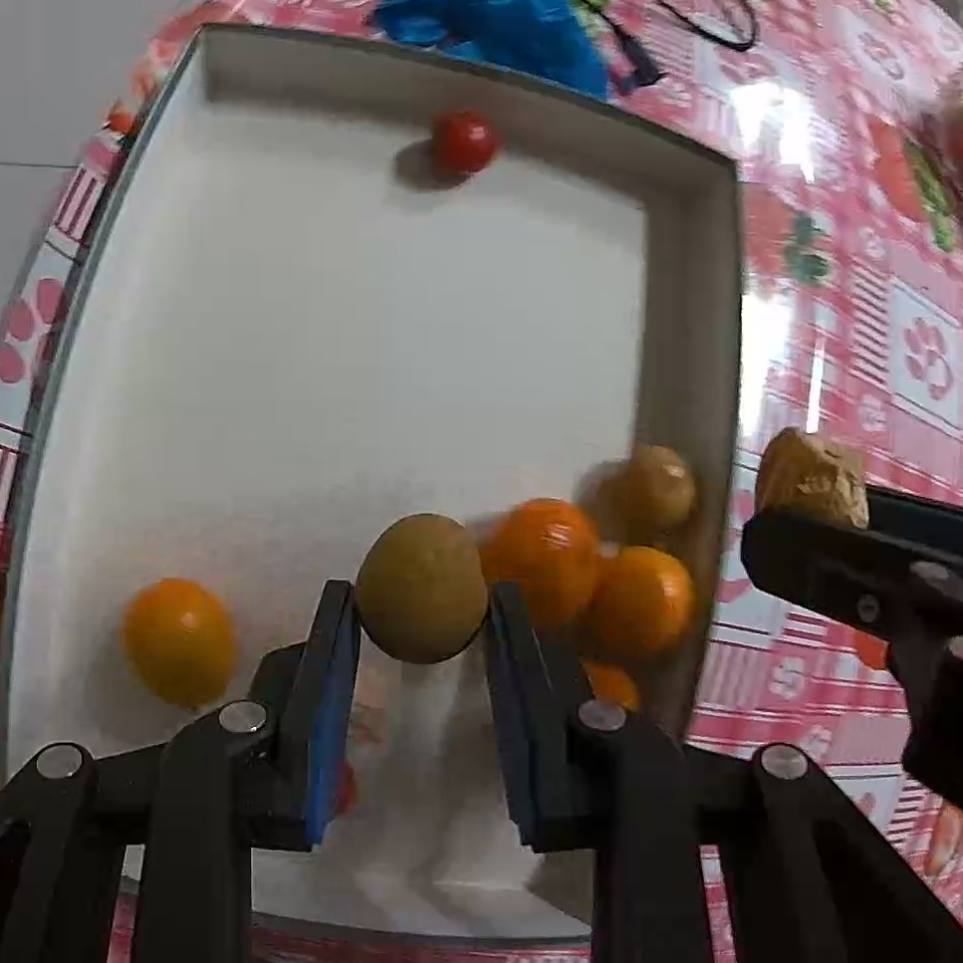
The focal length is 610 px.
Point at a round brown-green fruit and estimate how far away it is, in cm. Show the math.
Position in the image: (424, 602)
Edges: (402, 518), (438, 662)
Size in pixels = √((438 - 402)² + (662 - 518)²) = 148 px
True size ≈ 2.9 cm
Depth = focal length × true size / size in pixels = 610 × 2.9 / 148 = 12.0 cm
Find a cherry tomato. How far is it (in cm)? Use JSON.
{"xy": [464, 142], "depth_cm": 19.5}
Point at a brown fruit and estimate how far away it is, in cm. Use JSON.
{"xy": [653, 486], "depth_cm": 18.4}
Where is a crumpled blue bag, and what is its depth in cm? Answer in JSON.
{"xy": [494, 18], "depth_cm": 20.9}
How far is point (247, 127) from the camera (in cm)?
20.8
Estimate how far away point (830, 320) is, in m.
0.23
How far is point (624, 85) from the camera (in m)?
0.24
